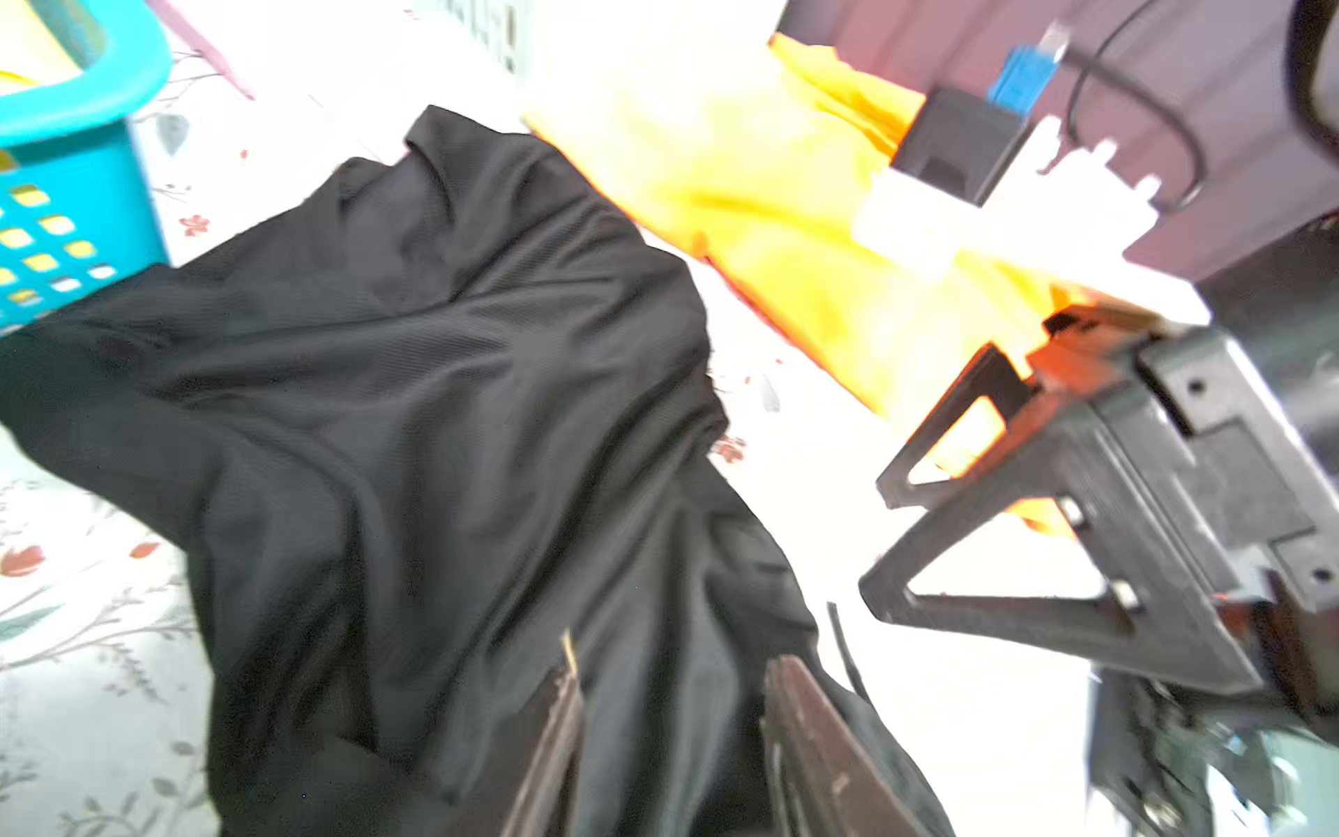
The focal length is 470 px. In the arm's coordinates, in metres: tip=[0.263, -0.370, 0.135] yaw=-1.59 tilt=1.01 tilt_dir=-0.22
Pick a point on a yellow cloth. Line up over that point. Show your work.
Yellow cloth: pixel (741, 161)
Where the gripper would land: (587, 690)
Error right in the picture ≈ 0.091 m
Error up in the picture ≈ 0.339 m
Picture right, in the arm's axes = (cos(yaw), sin(yaw)) = (cos(-1.59), sin(-1.59)) = (-0.019, -1.000)
Picture up, in the arm's axes = (-sin(yaw), cos(yaw)) = (1.000, -0.019)
Move = error right × picture right + error up × picture up = 0.091 × (-0.019, -1.000) + 0.339 × (1.000, -0.019) = (0.337, -0.097) m
New position = tip + move = (0.263, -0.370) + (0.337, -0.097) = (0.600, -0.467) m
Length of the move = √(0.337² + (-0.097)²) = 0.351 m
Lined up to begin with (within 0.02 m)? 0.351 ≥ 0.02, so no
